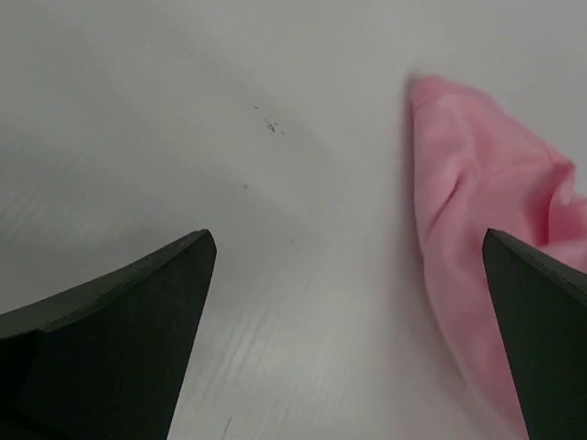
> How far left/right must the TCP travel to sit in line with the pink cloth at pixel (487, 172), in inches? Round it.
right: 3 in
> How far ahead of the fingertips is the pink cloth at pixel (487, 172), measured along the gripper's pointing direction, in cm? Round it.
about 11 cm
